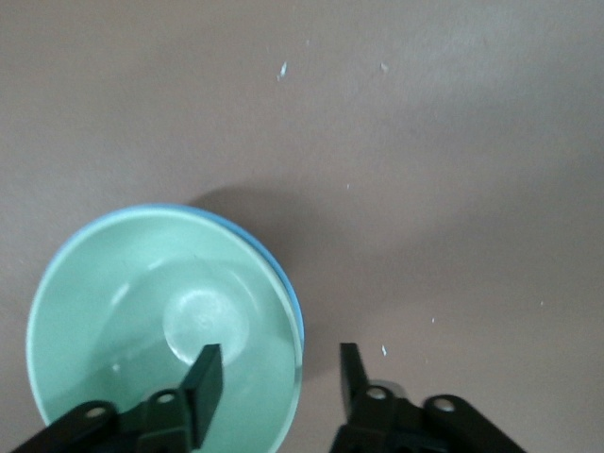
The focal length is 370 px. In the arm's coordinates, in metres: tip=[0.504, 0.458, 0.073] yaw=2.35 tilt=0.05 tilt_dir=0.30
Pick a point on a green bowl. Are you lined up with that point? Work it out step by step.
Green bowl: pixel (161, 326)
Where the gripper would land: (285, 327)
Offset right in the picture ≈ -0.075 m
Offset up in the picture ≈ -0.006 m
Picture right, in the arm's axes = (cos(yaw), sin(yaw)) = (cos(2.35), sin(2.35)) = (-0.703, 0.711)
Picture up, in the arm's axes = (-sin(yaw), cos(yaw)) = (-0.711, -0.703)
Move = offset right × picture right + offset up × picture up = -0.075 × (-0.703, 0.711) + (-0.006) × (-0.711, -0.703) = (0.057, -0.049) m
Goal = tip + move = (0.504, 0.458) + (0.057, -0.049) = (0.561, 0.409) m
Distance to move = √(0.057² + (-0.049)²) = 0.075 m
Lined up (within 0.02 m)? 0.075 ≥ 0.02, so no
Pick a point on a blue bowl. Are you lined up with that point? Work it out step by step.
Blue bowl: pixel (283, 283)
Where the gripper would land: (285, 327)
Offset right in the picture ≈ 0.001 m
Offset up in the picture ≈ 0.032 m
Picture right, in the arm's axes = (cos(yaw), sin(yaw)) = (cos(2.35), sin(2.35)) = (-0.703, 0.711)
Picture up, in the arm's axes = (-sin(yaw), cos(yaw)) = (-0.711, -0.703)
Move = offset right × picture right + offset up × picture up = 0.001 × (-0.703, 0.711) + 0.032 × (-0.711, -0.703) = (-0.023, -0.022) m
Goal = tip + move = (0.504, 0.458) + (-0.023, -0.022) = (0.481, 0.436) m
Distance to move = √((-0.023)² + (-0.022)²) = 0.032 m
Lined up (within 0.02 m)? 0.032 ≥ 0.02, so no
